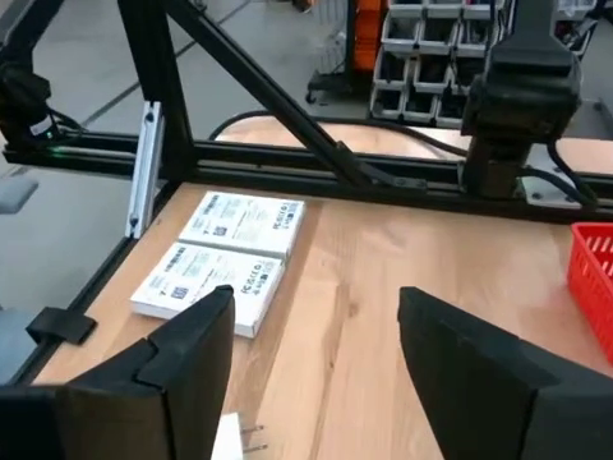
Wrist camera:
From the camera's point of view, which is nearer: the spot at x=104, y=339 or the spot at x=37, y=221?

spot at x=104, y=339

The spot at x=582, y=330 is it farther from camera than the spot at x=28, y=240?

No.

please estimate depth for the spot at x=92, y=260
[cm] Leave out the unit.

155.9

